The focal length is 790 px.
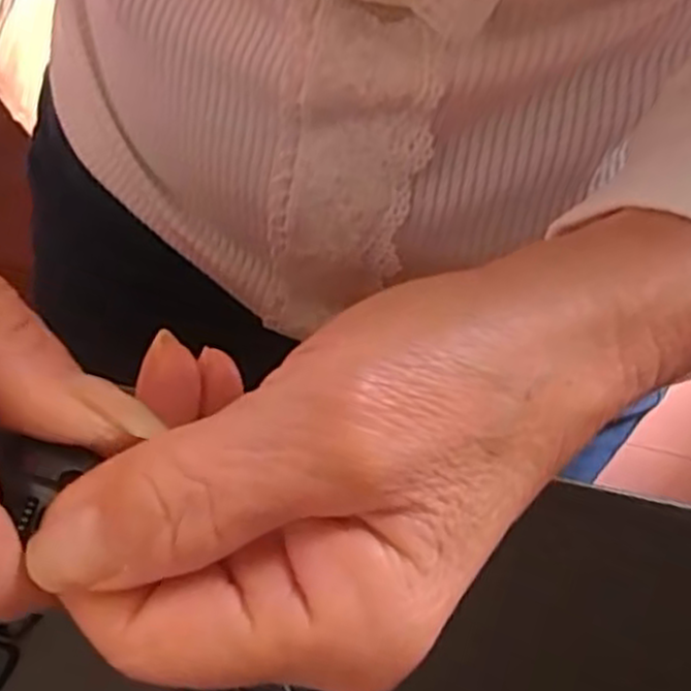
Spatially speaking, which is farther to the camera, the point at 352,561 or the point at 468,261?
the point at 468,261

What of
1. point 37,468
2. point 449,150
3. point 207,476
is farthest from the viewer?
point 449,150

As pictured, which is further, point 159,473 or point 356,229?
point 356,229

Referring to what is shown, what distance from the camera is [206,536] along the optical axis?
0.394 ft

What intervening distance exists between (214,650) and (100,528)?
0.089 ft

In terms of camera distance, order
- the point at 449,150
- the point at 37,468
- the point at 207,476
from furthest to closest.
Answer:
the point at 449,150
the point at 37,468
the point at 207,476

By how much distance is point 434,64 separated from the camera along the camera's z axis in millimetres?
251

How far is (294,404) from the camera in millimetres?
121

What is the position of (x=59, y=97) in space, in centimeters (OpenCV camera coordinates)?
(-13.2, -11.1, 38.4)

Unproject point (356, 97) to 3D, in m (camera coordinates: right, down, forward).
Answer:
(0.003, -0.074, 0.258)

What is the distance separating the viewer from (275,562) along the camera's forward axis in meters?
0.128

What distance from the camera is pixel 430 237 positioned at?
0.298 m

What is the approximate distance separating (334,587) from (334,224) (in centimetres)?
19.2

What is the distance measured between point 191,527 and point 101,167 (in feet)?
0.914

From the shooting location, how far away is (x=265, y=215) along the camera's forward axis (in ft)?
1.022

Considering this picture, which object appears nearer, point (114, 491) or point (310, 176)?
point (114, 491)

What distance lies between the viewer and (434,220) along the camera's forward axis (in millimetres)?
295

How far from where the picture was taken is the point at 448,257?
0.990 ft

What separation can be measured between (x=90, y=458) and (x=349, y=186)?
16.9 centimetres

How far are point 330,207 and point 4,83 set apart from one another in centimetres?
38.1

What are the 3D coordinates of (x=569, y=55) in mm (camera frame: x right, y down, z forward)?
(66, -84, 254)

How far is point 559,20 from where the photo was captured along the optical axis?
0.819ft

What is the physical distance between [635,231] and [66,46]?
307 millimetres
